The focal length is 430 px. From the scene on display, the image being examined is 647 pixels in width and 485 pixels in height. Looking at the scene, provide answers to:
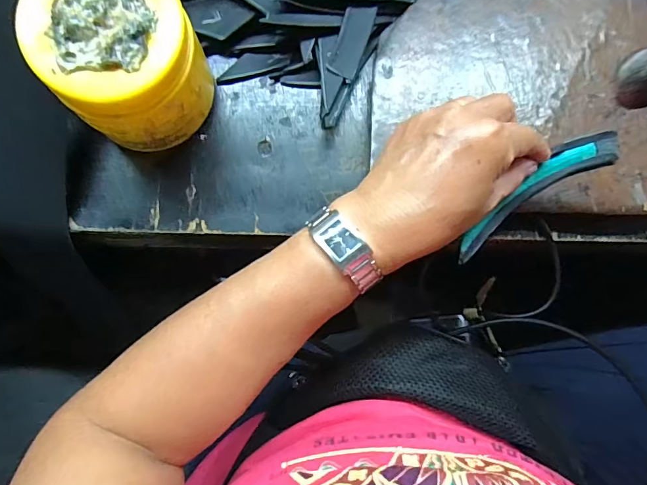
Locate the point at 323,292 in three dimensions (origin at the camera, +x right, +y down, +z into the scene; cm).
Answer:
(-0.1, 2.9, 25.2)

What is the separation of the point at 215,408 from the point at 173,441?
30mm

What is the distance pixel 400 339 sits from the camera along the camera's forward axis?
1.124 ft

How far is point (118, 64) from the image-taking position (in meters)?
0.23

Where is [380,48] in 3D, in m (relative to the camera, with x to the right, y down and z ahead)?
(0.041, -0.144, 0.324)

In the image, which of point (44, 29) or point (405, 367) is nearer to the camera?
point (44, 29)

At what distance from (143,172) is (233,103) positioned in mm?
88

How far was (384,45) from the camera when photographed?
32.3cm

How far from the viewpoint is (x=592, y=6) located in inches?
13.03

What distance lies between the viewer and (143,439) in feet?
0.77

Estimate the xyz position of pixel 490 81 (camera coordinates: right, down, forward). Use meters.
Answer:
(0.119, -0.116, 0.320)

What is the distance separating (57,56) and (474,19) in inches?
11.06

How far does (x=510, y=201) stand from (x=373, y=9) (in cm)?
16.9

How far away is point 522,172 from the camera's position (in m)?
0.29

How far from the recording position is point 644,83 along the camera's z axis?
0.22 m

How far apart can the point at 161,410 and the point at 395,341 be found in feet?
0.59

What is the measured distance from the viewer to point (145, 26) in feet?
0.77

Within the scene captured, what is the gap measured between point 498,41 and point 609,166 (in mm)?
118

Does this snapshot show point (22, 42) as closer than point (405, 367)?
Yes

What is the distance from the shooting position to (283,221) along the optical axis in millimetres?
324
